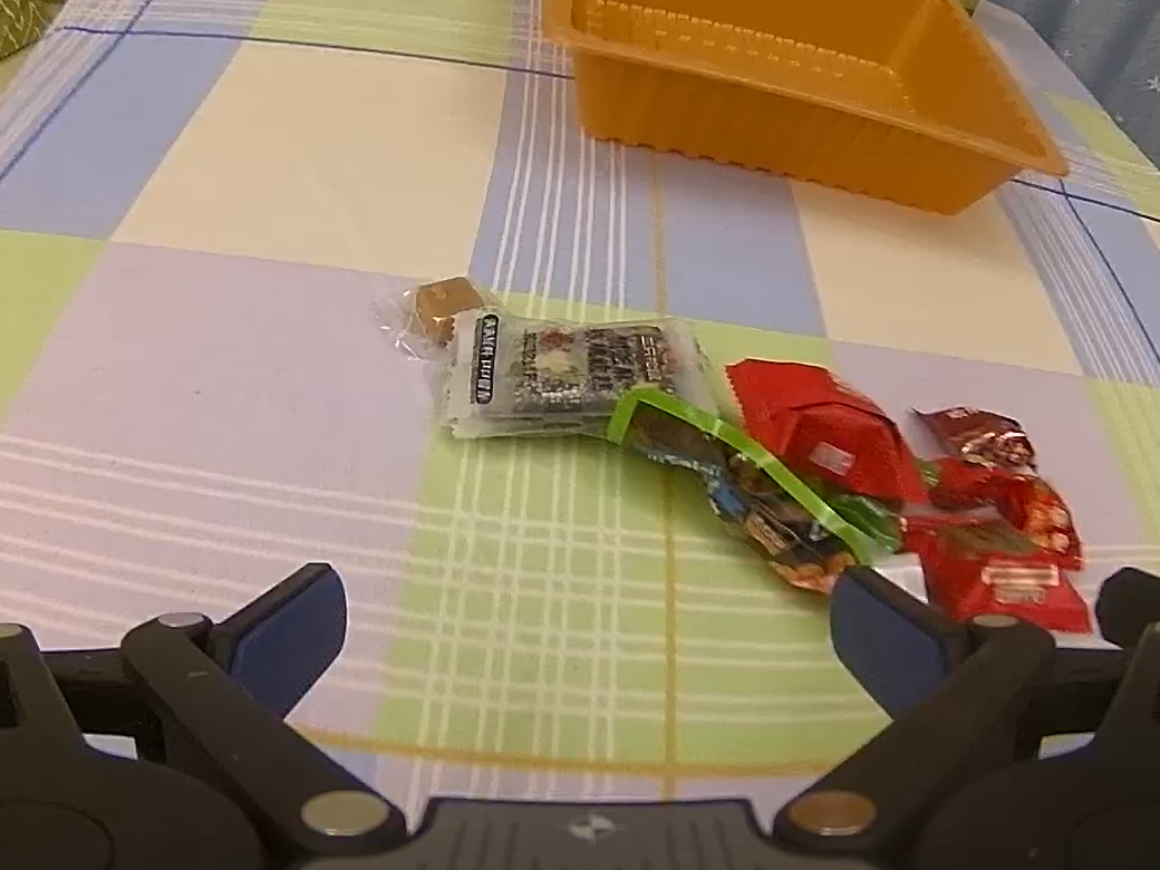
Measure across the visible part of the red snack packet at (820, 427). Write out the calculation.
Physical span ≈ 7.9 cm
Endpoints: (732, 366), (922, 497)
Span in the image = √((922 - 732)² + (497 - 366)²) = 231 px
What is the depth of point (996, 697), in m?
0.075
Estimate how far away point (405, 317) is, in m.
0.299
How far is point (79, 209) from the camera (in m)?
0.301
